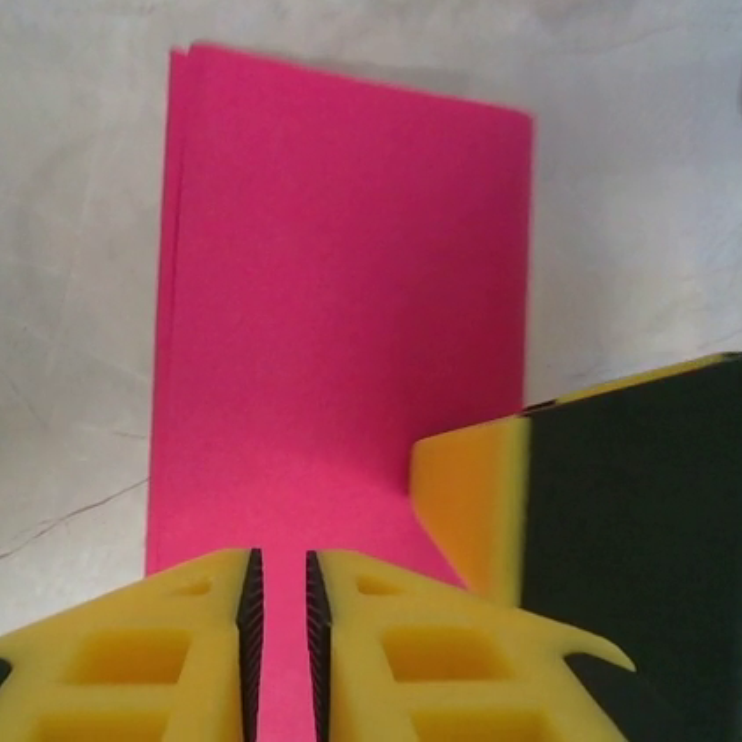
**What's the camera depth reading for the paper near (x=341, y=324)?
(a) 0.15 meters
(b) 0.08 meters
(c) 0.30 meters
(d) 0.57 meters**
(a) 0.15 meters

